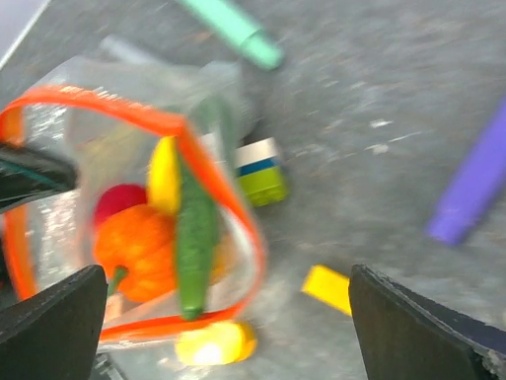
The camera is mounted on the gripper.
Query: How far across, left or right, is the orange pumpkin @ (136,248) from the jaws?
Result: Left 7.1 cm
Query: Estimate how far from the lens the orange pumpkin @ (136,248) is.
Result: 32.6 cm
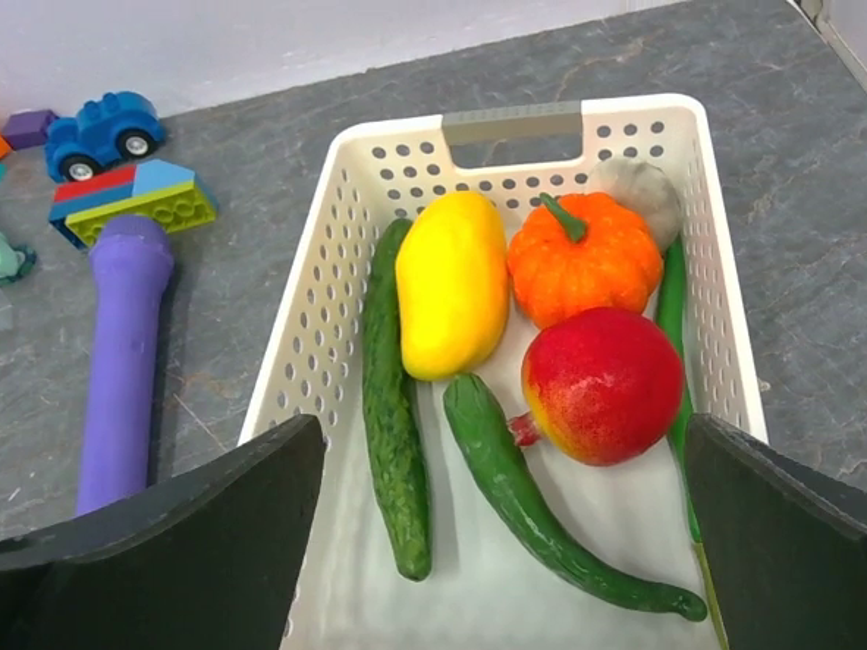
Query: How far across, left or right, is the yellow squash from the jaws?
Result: Left 3.0 cm
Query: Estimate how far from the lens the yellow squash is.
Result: 33.3 cm
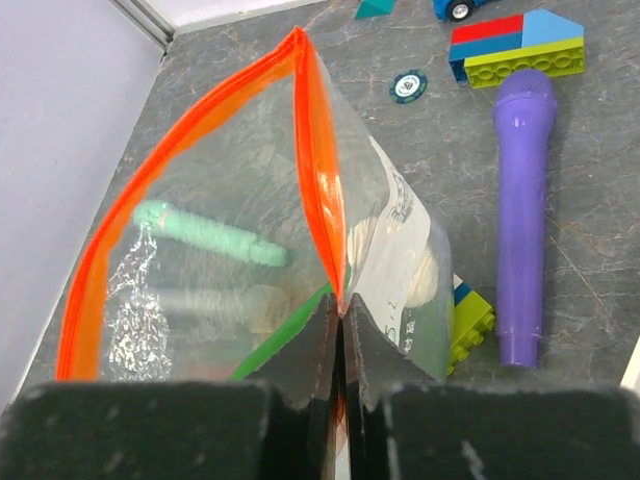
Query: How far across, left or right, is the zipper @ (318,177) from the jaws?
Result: Left 0.6 cm
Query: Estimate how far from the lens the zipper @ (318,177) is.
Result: 12.2 cm
